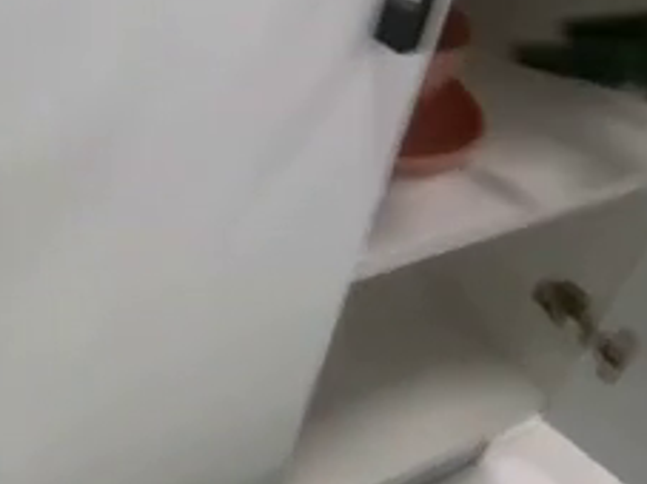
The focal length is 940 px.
Point [9, 451] lies at roughly 389 mm from the camera.
In this image, the depth of point [494, 146] is roughly 685 mm.
Weighing point [366, 81] against point [446, 437] for camera distance, the nearer is point [366, 81].
By my estimate, point [106, 203] is 332 mm from the camera.
The vector from point [49, 331] to point [106, 203] has a length of 62 mm.
